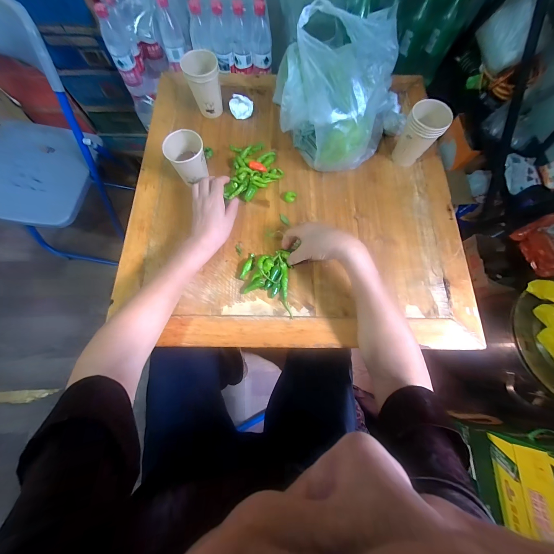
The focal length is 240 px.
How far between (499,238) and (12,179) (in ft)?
5.844

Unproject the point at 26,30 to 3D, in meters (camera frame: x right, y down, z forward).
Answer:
(-0.588, -0.578, 0.555)

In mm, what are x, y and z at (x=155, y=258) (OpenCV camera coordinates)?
(-233, -35, 453)

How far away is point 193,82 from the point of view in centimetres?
49.5

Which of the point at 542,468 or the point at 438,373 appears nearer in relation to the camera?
the point at 542,468

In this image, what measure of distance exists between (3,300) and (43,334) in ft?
0.682

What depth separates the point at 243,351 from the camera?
1.018 m

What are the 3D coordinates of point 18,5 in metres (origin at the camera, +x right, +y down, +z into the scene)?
(-0.602, -0.631, 0.550)

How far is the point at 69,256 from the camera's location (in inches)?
44.25

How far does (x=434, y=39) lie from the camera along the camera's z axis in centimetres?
87.7

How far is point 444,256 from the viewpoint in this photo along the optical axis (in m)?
0.470

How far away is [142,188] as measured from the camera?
50.4cm

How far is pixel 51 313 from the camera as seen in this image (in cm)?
112.6

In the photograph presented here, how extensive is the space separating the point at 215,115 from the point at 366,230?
1.442 ft

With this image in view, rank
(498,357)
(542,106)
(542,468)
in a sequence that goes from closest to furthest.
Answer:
(542,468), (498,357), (542,106)

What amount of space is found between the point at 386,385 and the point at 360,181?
40.9cm

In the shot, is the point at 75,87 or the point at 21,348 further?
the point at 21,348

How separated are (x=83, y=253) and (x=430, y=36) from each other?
1.793 metres

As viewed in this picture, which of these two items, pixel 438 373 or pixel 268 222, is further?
pixel 438 373

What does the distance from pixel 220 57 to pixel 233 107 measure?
392 millimetres

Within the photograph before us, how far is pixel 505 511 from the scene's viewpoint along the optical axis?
26.06 inches

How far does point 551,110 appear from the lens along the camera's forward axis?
2.752 feet

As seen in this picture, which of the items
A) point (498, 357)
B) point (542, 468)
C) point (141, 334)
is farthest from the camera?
point (498, 357)
